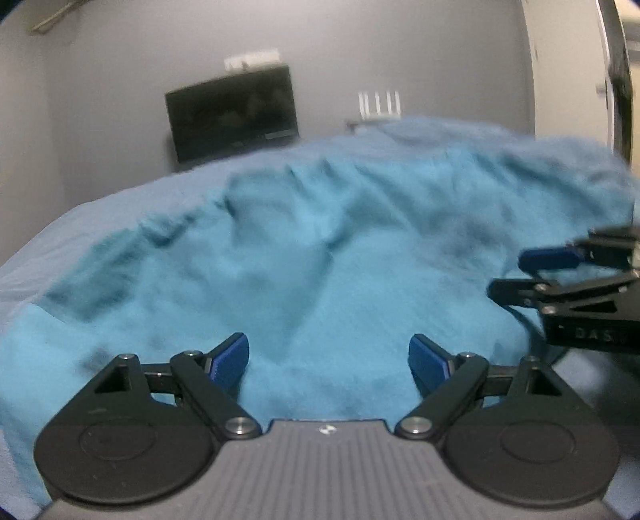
Query: Is point [269, 44] further away from the camera than point [439, 397]? Write 1 for yes and 0 for no.
Result: 1
Query: Point [433, 230] is how far from the camera? Report lengths in cm. Number only.
Result: 26.0
Query: In three-dimensional space, how far apart are point [287, 200] and point [113, 97]? Report lengths in cm. Number only.
Result: 258.9
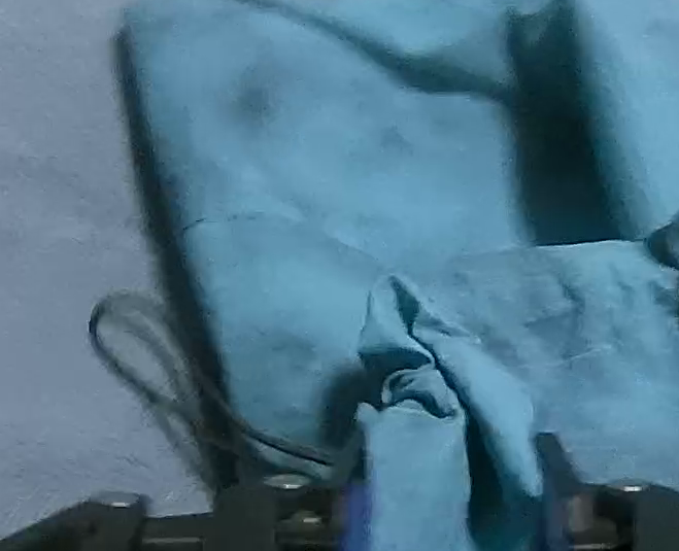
Query: Is point [12, 47] further away from the camera than point [670, 515]? Write 1 for yes and 0 for no.
Result: 1
Query: Point [53, 437] is how far from the camera? Report lengths in cm. Number only.
Result: 21.2
Query: In three-dimensional space, how far apart are point [59, 338] and point [670, 515]? Report lengths in cm. Number only.
Result: 19.7
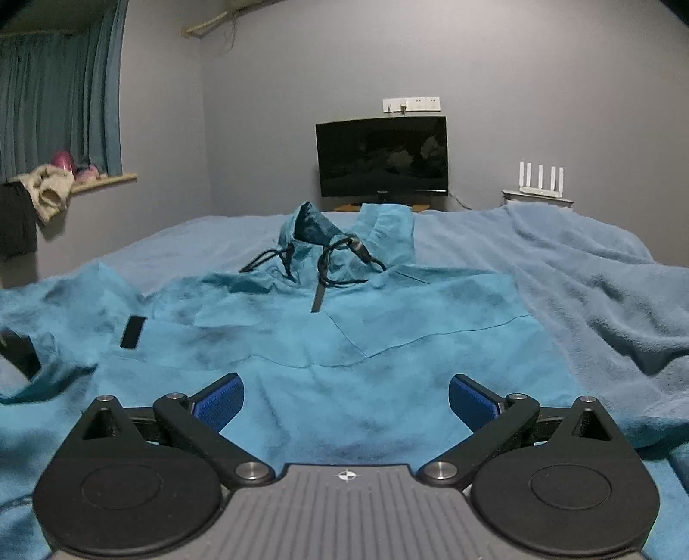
Query: Is point [240, 324] further away from the camera than point [312, 43]? Write 1 for yes and 0 for no.
Result: 0
Query: Point [223, 362] is how far from the camera? Report lengths in cm. Number only.
Result: 38.0
Query: In three-dimensional space, how far apart are point [312, 43] and point [223, 362]? Report lengths in cm. Number only.
Result: 266.7
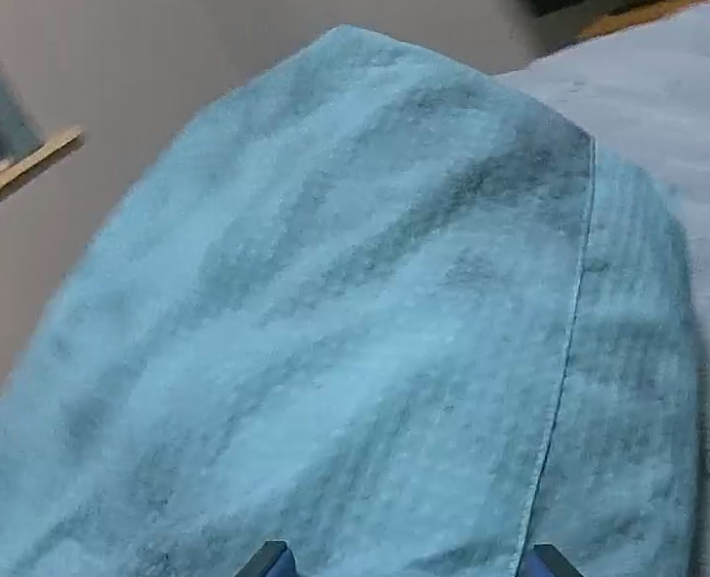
Query: Is point [273, 30] further away from the camera than point [10, 192]? Write 1 for yes and 0 for no.
Result: 1
Query: Point [355, 9] is how far from the camera? Report lengths in cm. Number only.
Result: 254.4
Query: In three-dimensional space, how far apart are point [450, 544] and point [10, 192]? Report lengths in cm. Number only.
Result: 235.5
